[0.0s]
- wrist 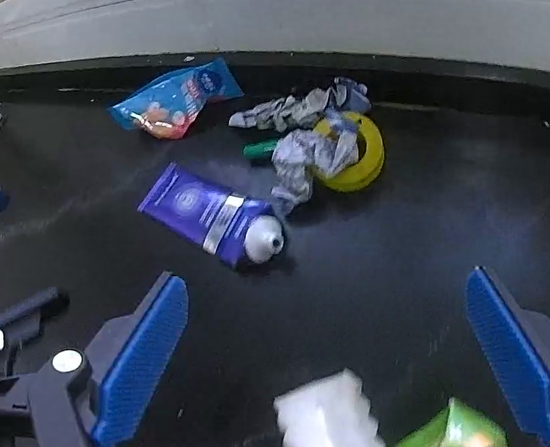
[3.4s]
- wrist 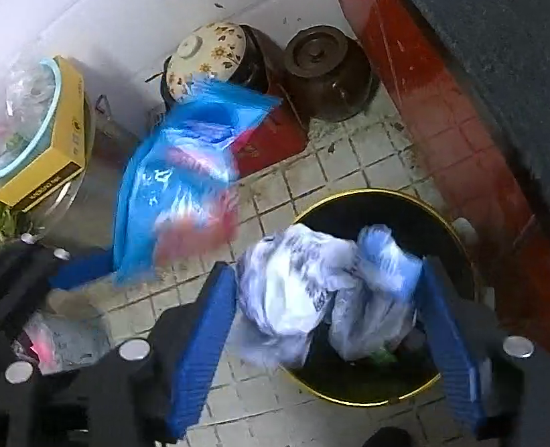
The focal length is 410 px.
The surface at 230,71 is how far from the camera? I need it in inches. ~32.5 inches
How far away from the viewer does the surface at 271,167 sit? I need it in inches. ~43.6 inches
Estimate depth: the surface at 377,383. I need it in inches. ~18.0 inches
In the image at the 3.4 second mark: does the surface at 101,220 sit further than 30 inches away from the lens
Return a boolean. true
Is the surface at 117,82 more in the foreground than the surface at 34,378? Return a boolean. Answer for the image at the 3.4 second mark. false
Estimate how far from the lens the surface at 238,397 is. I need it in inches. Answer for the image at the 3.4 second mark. ~37.8 inches
